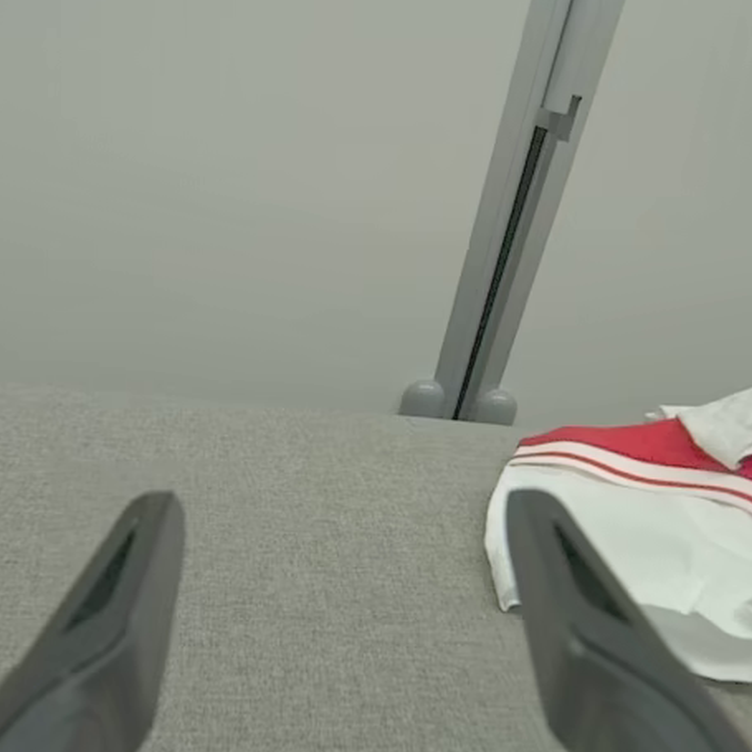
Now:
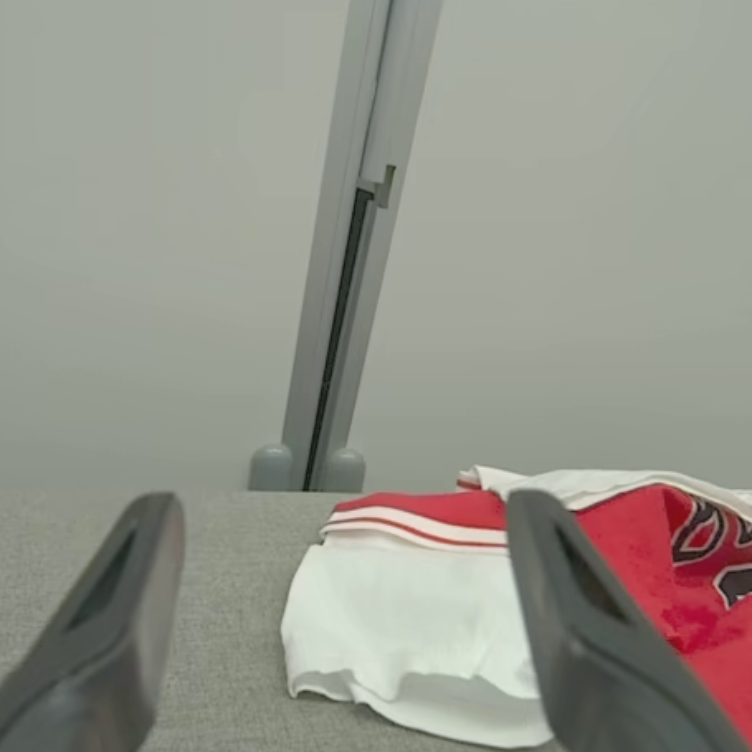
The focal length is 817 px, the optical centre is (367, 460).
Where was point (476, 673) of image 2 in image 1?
[694, 609]
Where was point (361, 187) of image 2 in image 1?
[540, 122]
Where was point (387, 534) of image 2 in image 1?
[576, 469]
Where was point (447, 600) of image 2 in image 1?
[652, 535]
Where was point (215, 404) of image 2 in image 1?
[373, 335]
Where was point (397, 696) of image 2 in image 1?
hidden
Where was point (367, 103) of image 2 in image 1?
[557, 30]
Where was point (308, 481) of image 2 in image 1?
[456, 420]
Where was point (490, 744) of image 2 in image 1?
[703, 674]
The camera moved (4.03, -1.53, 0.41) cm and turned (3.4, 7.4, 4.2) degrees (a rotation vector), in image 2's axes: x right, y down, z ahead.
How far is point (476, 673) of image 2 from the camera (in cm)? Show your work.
Same point in image 1: (694, 609)
Lens distortion: small
Without the rotation = (694, 609) rotated by (-3.4, -7.4, -4.2) degrees = (591, 632)
Disparity in x = 591 - 476 = 115 px
Pixels from centre = 591 - 367 = 224 px
Depth = (focal length × move right - pixels from centre × move ahead) / disparity = (817 × 4.03 - 224 × 0.41) / 115 = (3292.51 - 91.84) / 115 = 3200.67 / 115 = 27.8 cm
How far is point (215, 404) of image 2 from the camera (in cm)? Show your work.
Same point in image 1: (373, 335)
Lens distortion: small
Without the rotation = (373, 335) rotated by (-3.4, -7.4, -4.2) degrees = (260, 387)
Disparity in x = 260 - 215 = 45 px
Pixels from centre = 260 - 367 = -107 px
Depth = (focal length × move right - pixels from centre × move ahead) / disparity = (817 × 4.03 - (-107) × 0.41) / 45 = (3292.51 - (-43.87)) / 45 = 3336.38 / 45 = 74.1 cm
